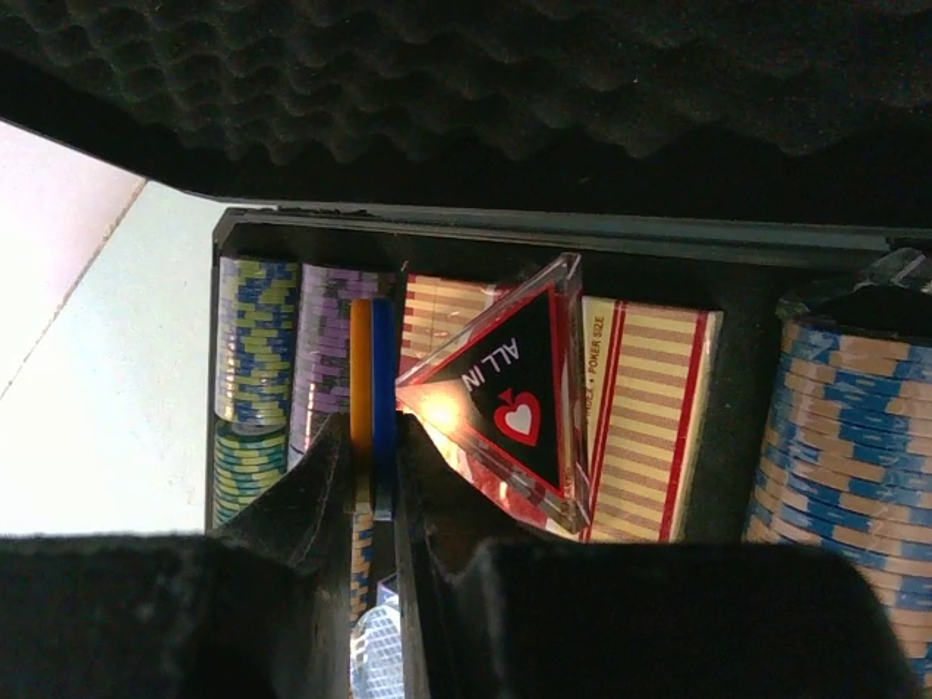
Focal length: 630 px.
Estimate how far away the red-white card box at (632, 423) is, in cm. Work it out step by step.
Physical size ~ 2.6 cm
Opposite edges: (587, 418), (698, 432)
Size in the image = sqrt((698 - 587)**2 + (432 - 418)**2) = 112 px
Distance = focal length * physical size / size in the image = 630 * 2.6 / 112 = 14.6 cm
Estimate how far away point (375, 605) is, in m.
0.217
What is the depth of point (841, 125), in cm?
12.1
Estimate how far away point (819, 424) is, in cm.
12.4
